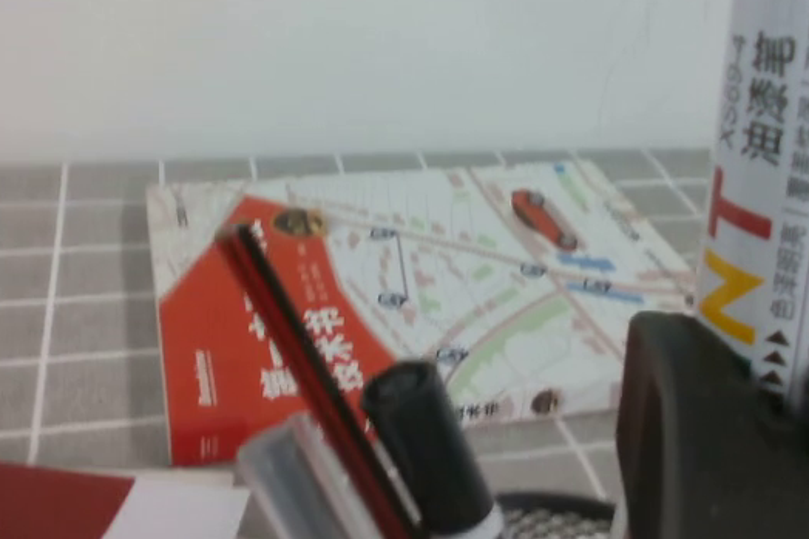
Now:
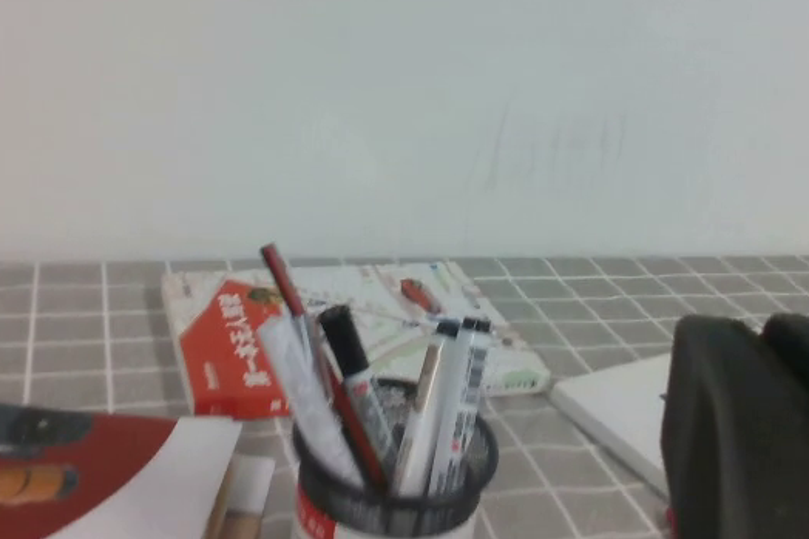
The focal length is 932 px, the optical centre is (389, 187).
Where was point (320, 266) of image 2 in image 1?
[388, 170]
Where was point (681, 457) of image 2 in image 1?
on the gripper
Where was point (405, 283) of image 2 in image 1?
[518, 197]
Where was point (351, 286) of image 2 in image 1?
[436, 204]
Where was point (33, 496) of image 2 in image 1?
out of view
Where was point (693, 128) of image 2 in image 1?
out of view
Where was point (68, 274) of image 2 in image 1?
[10, 184]
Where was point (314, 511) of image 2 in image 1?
out of view
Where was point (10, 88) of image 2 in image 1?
out of view
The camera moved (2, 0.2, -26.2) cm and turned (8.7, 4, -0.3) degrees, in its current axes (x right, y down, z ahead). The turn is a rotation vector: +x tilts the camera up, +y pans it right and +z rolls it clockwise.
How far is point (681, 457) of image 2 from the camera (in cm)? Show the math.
In image 1: it moves with the camera, so can't triangulate
Depth by eye ≈ 11.4 cm
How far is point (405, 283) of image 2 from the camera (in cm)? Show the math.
In image 1: (518, 197)
Lens distortion: small
Without the rotation = (518, 197) rotated by (-8.7, -4, 0.3) degrees = (453, 340)
Disparity in y = 340 − 283 = 57 px
Pixels from centre = 340 − 187 = 153 px
Depth = (focal length × move down − pixels from centre × move ahead) / disparity = (932 × 0.2 − 153 × (-26.2)) / 57 = (186.4 − (-4008.6)) / 57 = 4195 / 57 = 73.6 cm
